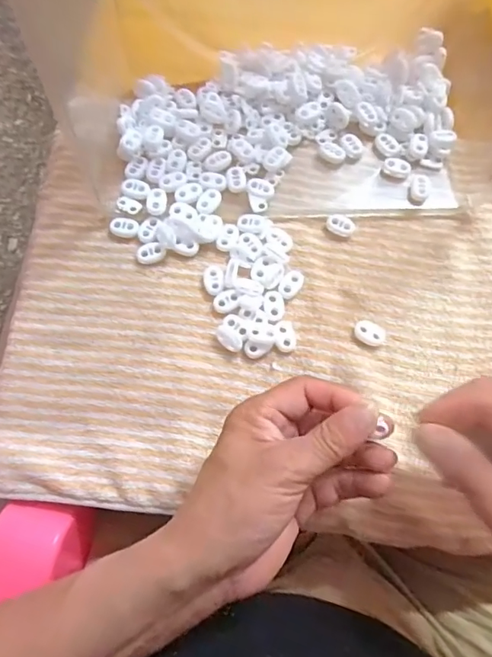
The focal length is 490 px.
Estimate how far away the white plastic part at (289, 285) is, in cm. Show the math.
Edge pixels: (280, 295), (302, 273)
True size ≈ 2.3 cm
Size in the image = √((302 - 280)² + (295 - 273)²) = 31 px
Depth = focal length × true size / size in the image = 490 × 2.3 / 31 = 36.4 cm
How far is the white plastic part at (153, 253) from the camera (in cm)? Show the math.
Edge pixels: (136, 253), (166, 253)
True size ≈ 2.3 cm
Size in the image = 166 - 136 = 30 px
Depth = focal length × true size / size in the image = 490 × 2.3 / 30 = 37.6 cm
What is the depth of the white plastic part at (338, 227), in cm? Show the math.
Edge pixels: (325, 226), (355, 226)
True size ≈ 2.4 cm
Size in the image = 355 - 325 = 30 px
Depth = focal length × true size / size in the image = 490 × 2.4 / 30 = 39.2 cm
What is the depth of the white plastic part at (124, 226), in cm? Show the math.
Edge pixels: (109, 227), (139, 227)
True size ≈ 2.4 cm
Size in the image = 139 - 109 = 30 px
Depth = focal length × true size / size in the image = 490 × 2.4 / 30 = 39.2 cm
